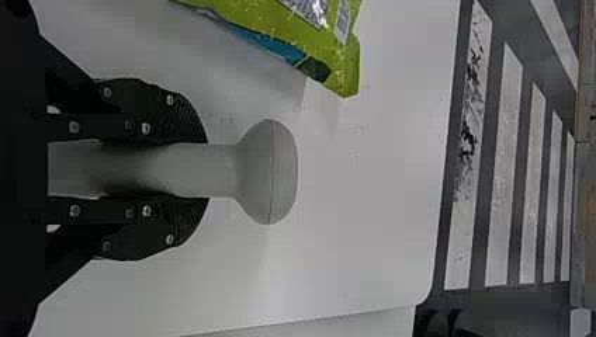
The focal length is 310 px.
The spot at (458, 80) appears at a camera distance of 2.22 metres.
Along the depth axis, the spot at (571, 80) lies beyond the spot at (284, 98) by 4.42 metres.
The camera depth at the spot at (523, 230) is 3.20 metres.
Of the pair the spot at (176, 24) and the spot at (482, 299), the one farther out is the spot at (482, 299).
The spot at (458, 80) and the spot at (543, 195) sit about 2.52 metres from each other.
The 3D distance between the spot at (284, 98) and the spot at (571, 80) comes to 6.23 metres.
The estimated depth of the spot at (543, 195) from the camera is 3.69 metres.
